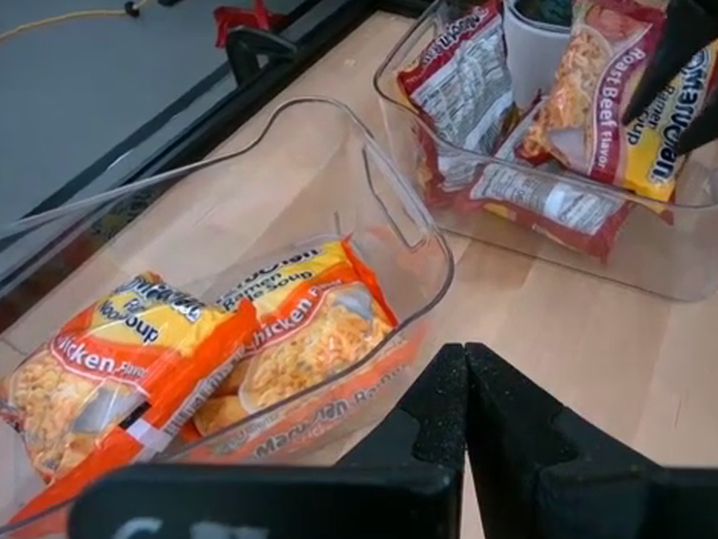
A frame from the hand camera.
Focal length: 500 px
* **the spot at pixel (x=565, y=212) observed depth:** 296 mm
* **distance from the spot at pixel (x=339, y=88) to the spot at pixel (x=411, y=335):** 329 mm
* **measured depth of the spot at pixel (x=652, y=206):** 258 mm
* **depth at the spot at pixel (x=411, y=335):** 271 mm
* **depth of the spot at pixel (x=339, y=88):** 512 mm
